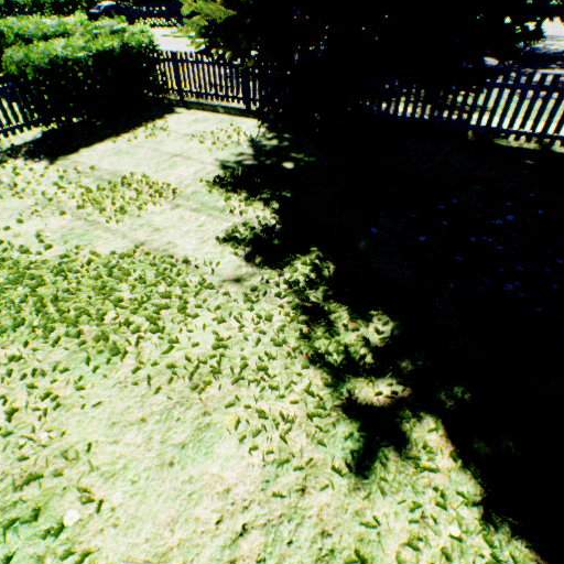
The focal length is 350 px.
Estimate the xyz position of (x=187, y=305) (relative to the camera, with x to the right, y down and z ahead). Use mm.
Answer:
(-1093, 269, 3957)

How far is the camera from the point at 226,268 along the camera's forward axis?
448 centimetres

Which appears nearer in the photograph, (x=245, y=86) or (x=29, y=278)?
(x=29, y=278)

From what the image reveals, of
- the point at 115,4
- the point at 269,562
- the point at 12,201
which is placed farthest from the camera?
the point at 115,4

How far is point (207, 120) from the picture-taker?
9.21 meters

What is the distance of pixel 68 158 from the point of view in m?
7.32

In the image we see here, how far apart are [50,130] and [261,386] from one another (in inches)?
373

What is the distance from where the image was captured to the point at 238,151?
7.53 m

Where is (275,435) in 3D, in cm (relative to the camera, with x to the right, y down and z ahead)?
(-6, 124, 286)

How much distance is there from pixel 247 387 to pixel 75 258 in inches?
123

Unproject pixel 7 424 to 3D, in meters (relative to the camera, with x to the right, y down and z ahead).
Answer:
(-2.35, 1.21, 2.84)

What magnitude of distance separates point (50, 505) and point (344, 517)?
208cm

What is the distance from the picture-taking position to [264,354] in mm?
3462

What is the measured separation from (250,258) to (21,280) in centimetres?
290

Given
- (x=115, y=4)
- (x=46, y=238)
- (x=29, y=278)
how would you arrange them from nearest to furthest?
(x=29, y=278), (x=46, y=238), (x=115, y=4)

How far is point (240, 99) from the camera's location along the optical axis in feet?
32.6

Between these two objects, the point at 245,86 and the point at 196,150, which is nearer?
the point at 196,150

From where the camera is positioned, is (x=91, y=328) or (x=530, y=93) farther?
(x=530, y=93)

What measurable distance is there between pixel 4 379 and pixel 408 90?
8.86 m

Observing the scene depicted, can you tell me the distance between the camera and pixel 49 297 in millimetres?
3950

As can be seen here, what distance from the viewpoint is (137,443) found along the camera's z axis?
2767 mm

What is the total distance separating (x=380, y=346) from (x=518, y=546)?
5.51 ft

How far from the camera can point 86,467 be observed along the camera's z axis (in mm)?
2612
